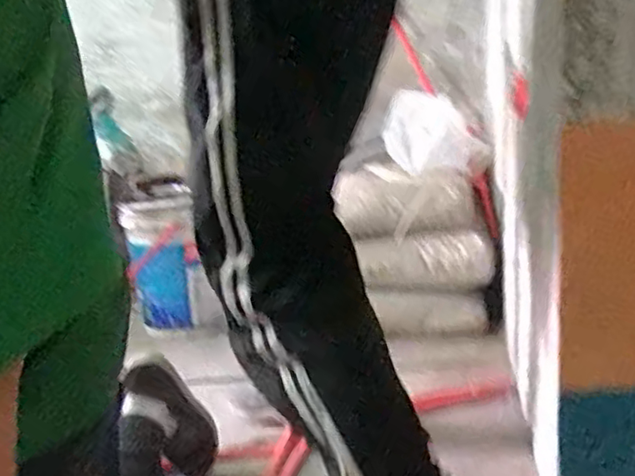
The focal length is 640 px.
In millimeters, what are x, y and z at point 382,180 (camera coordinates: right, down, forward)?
(154, -136, 1535)

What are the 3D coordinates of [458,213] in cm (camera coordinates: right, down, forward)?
(32.2, -5.6, 146.5)

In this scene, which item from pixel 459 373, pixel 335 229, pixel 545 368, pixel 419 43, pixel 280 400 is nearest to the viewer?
pixel 280 400

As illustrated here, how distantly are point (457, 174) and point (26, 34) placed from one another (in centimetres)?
152.2

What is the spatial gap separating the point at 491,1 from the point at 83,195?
159.2cm

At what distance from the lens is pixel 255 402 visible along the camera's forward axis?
1238 millimetres

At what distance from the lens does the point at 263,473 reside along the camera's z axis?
41.07 inches

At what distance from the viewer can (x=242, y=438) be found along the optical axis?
45.95 inches

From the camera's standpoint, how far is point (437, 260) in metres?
1.479

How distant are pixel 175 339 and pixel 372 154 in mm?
704

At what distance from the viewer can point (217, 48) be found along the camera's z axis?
63.1cm

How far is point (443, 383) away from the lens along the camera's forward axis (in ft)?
4.817

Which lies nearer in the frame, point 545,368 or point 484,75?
point 545,368

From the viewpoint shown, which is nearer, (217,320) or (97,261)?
(97,261)

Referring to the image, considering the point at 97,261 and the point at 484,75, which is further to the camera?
the point at 484,75

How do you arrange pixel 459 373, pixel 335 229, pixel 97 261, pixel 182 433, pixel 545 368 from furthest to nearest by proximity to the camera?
1. pixel 459 373
2. pixel 182 433
3. pixel 545 368
4. pixel 335 229
5. pixel 97 261

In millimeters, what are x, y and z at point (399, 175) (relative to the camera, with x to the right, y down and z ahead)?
(203, -156, 1592)

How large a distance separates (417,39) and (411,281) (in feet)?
2.520

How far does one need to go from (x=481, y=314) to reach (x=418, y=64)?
31.57 inches

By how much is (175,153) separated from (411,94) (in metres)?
1.179

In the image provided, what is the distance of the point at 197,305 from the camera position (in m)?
1.595

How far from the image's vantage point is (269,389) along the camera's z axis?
0.650m

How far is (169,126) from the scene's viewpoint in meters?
0.686
